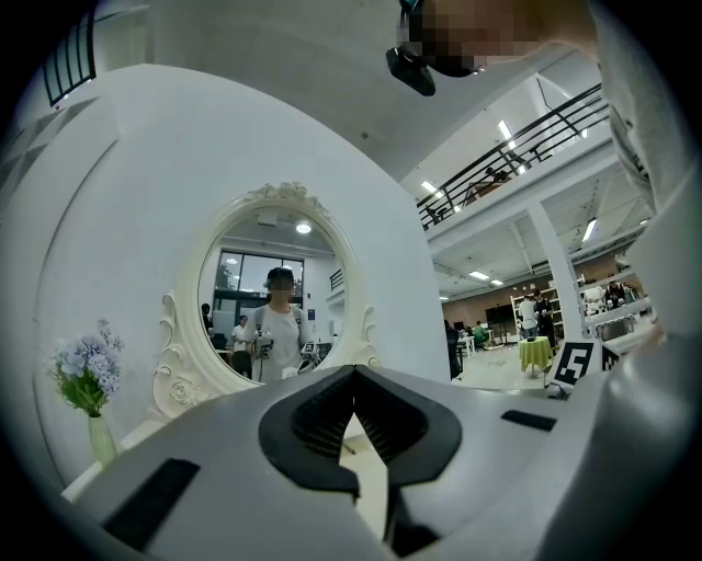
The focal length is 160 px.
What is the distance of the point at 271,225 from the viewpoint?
498mm

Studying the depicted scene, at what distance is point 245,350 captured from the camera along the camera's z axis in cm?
37.9

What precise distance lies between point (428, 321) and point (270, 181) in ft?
3.149

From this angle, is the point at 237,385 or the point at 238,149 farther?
the point at 238,149

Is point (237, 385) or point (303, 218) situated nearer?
point (237, 385)

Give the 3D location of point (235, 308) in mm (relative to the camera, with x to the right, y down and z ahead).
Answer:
(-322, 79, 399)

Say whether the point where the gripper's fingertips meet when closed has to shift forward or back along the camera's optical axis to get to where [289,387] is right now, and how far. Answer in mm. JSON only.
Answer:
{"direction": "back", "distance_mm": 37}

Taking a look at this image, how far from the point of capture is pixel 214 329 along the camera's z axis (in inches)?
13.76

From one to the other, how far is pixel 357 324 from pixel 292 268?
27.9 cm

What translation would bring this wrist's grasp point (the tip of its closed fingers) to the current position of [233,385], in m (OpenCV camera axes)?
(-0.292, 0.199, 0.196)

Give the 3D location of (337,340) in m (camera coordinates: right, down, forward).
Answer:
(-0.046, 0.190, 0.499)

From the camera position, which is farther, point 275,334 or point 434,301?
point 434,301

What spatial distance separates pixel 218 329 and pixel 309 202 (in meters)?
0.495

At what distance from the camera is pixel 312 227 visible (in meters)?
0.580

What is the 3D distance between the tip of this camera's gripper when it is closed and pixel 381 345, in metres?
0.519

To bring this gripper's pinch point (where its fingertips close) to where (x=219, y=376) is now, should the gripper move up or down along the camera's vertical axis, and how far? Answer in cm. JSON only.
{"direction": "down", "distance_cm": 17.8}

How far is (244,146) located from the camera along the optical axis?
19.75 inches

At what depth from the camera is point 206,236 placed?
36.4 cm

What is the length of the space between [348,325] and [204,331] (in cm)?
41.3

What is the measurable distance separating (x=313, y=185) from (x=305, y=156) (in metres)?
0.206

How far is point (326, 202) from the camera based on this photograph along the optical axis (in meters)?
0.650

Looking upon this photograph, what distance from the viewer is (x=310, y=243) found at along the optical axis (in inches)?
22.60

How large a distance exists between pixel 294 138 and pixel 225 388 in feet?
3.460

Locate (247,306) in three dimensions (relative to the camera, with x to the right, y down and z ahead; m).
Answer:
(-0.295, 0.075, 0.419)

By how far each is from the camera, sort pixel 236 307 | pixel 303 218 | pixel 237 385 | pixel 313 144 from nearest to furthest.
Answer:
pixel 237 385
pixel 236 307
pixel 303 218
pixel 313 144

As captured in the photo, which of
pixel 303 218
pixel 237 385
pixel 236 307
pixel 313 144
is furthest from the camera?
pixel 313 144

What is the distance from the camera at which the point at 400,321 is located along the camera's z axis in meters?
0.685
